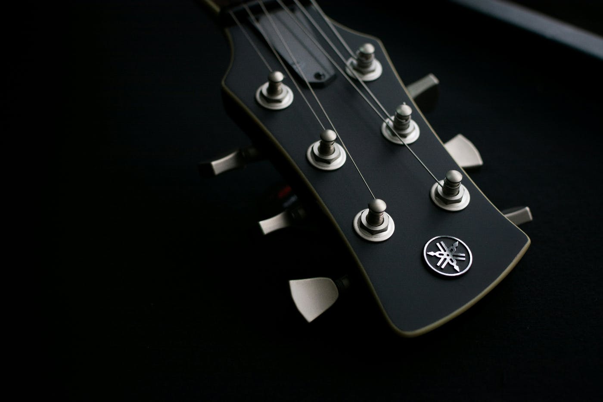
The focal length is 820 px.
the round metal logo badge seen at 447,256 observed depth = 32.2 centimeters
the tuning peg seen at 230,162 z distance from camera = 36.7 centimeters
the round metal logo badge seen at 447,256 est. width = 1.9 centimeters
